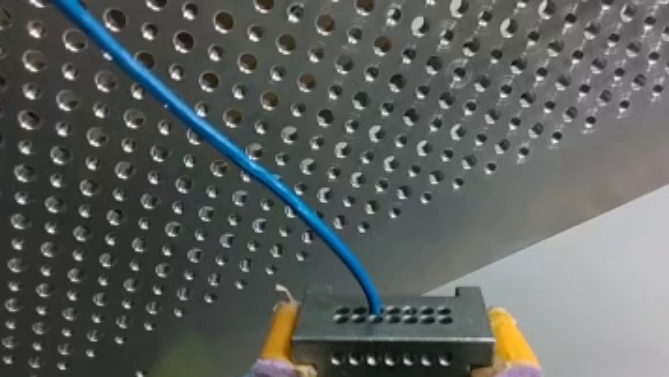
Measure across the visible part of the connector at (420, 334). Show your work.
True size ≈ 4.0 cm
Opposite edges: (295, 334), (491, 334)
Size in the image = 491 - 295 = 196 px
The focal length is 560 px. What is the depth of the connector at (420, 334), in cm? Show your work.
Distance = focal length × true size / size in the image = 560 × 4.0 / 196 = 11.4 cm
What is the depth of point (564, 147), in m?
0.323
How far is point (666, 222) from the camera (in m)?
0.374
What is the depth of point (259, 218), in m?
0.311
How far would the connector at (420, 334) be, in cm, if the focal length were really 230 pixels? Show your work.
Distance = focal length × true size / size in the image = 230 × 4.0 / 196 = 4.7 cm
